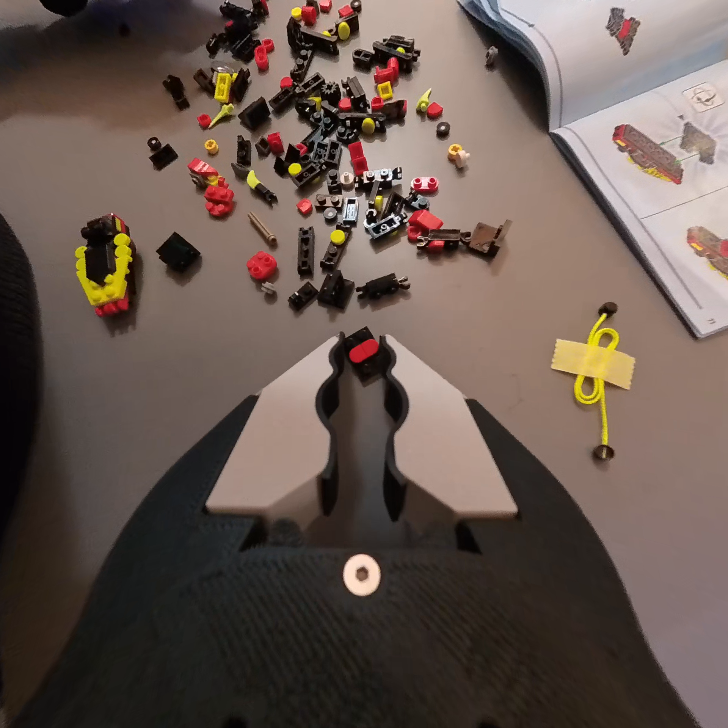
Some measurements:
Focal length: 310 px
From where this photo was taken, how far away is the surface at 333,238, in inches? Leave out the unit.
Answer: 6.6
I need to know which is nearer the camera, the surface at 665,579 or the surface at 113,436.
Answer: surface at 665,579
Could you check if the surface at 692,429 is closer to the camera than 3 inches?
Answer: No
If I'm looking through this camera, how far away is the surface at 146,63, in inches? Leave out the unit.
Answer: 8.9
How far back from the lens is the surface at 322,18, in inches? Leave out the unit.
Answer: 8.6
